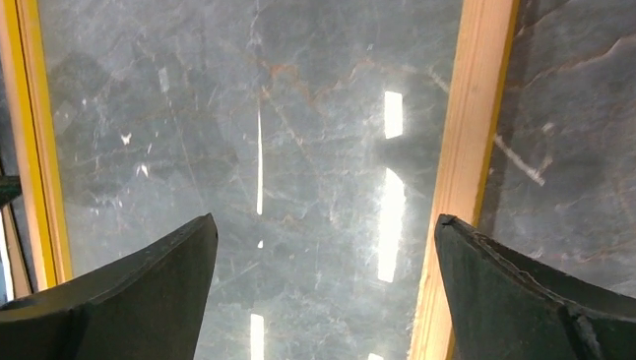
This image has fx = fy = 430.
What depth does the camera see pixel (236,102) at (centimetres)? Approx. 24.0 cm
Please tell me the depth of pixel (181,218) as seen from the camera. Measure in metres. Approx. 0.286 m
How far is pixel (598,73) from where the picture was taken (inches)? Approx. 6.1 in
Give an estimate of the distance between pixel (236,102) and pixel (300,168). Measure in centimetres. Approx. 5.3 cm
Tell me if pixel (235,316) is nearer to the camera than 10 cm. Nope
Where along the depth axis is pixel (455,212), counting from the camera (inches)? Approx. 7.6 in
